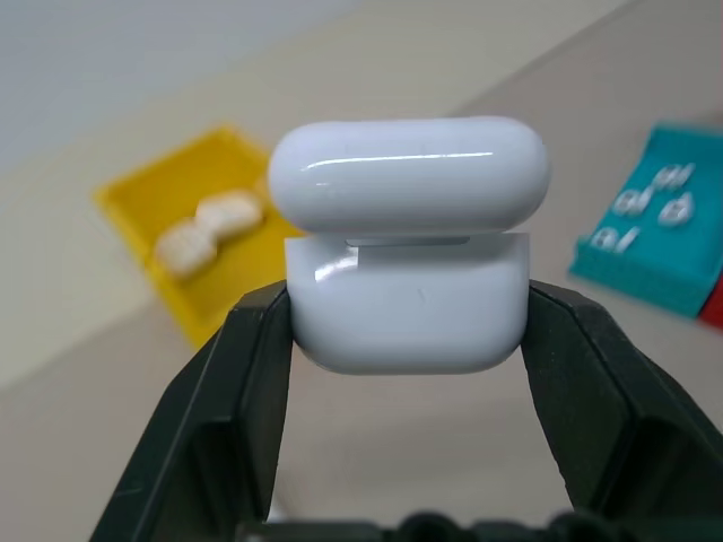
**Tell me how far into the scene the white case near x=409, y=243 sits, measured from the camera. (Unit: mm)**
88 mm

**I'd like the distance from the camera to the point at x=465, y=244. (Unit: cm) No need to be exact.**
9 cm

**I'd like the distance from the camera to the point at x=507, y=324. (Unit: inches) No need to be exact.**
3 in

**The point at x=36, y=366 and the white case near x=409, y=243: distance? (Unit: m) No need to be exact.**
0.36 m

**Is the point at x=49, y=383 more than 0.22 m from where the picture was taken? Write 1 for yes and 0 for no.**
1

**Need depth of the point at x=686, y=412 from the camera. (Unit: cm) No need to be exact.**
6 cm

